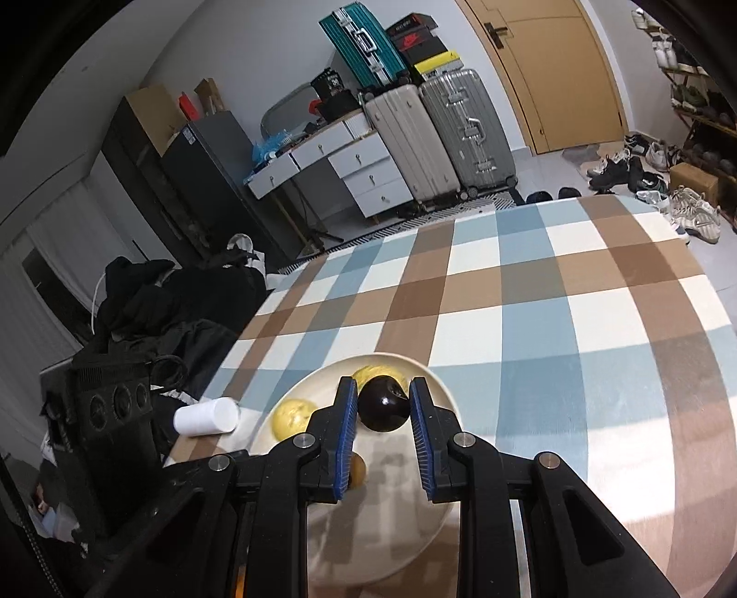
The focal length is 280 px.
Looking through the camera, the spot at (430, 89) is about 108.9 centimetres away.
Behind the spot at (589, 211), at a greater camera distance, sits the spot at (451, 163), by 112.7 centimetres.
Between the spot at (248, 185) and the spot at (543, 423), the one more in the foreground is the spot at (543, 423).
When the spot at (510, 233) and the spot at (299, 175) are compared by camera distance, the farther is the spot at (299, 175).
